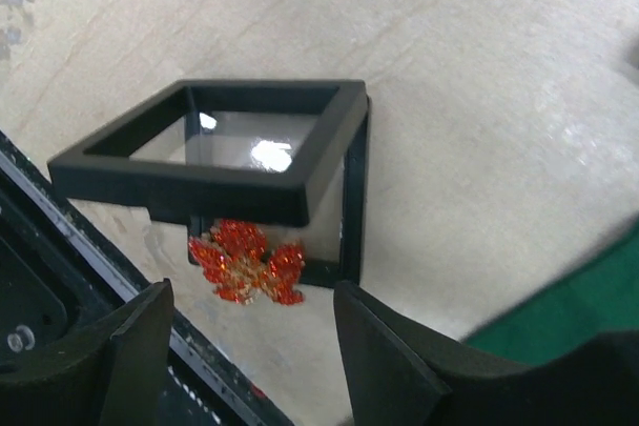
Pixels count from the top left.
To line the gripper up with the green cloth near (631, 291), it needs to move 11.2 centimeters to the right.
